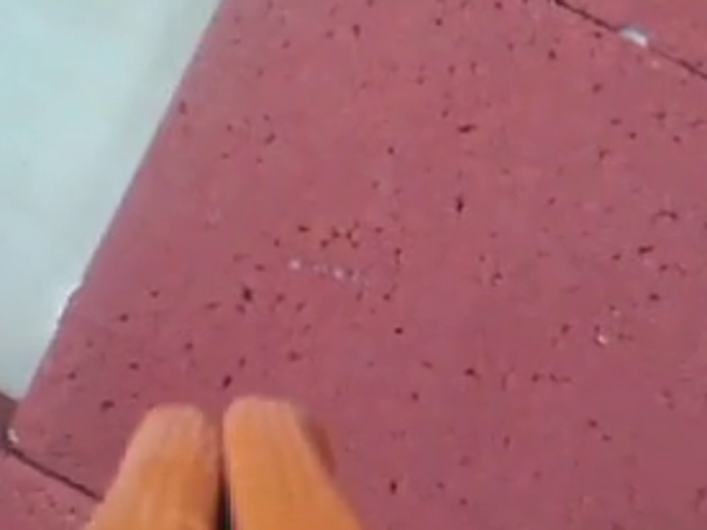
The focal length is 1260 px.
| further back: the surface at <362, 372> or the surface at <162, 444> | the surface at <362, 372> |
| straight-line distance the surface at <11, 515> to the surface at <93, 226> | 73 mm |
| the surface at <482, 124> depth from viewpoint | 234 mm |
